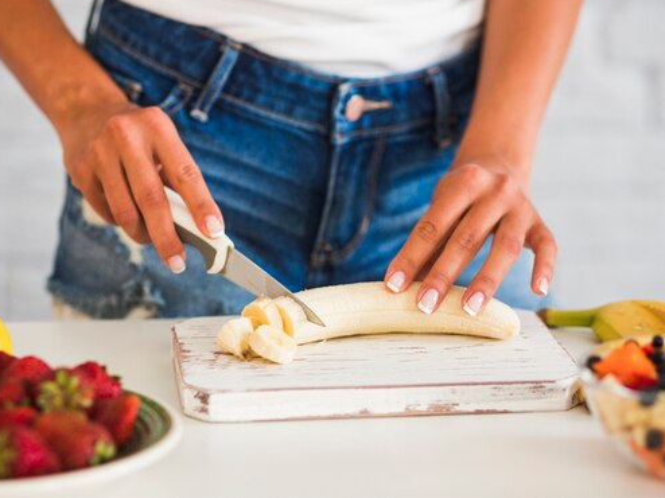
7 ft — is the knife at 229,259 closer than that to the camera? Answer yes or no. yes
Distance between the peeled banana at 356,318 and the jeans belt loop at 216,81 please approx. 0.8 ft
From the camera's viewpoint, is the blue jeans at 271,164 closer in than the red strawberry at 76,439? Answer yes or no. no
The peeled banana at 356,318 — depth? approx. 3.5 ft
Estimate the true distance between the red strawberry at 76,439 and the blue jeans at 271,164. approx. 1.5 ft
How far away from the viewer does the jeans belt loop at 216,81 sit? approx. 4.1 ft
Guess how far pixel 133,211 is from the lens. approx. 3.7 ft
